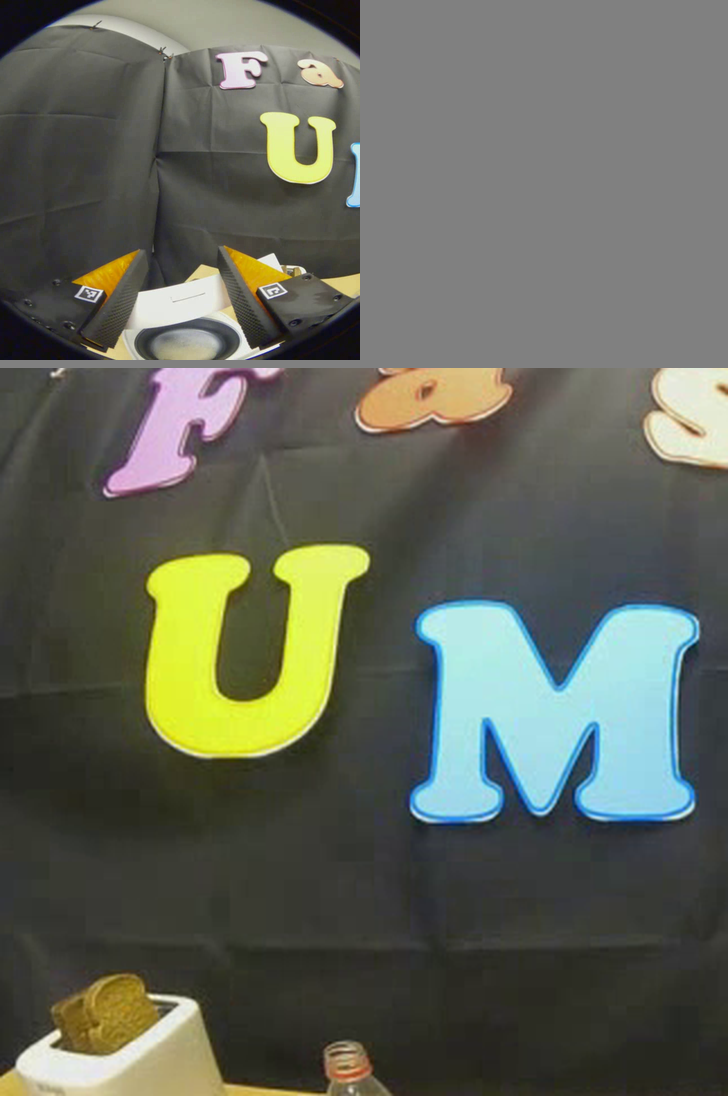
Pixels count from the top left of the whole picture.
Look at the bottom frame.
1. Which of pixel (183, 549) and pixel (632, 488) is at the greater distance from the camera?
Pixel (183, 549)
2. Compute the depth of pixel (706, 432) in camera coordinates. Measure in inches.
~36.6 inches
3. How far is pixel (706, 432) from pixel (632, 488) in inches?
~6.6 inches
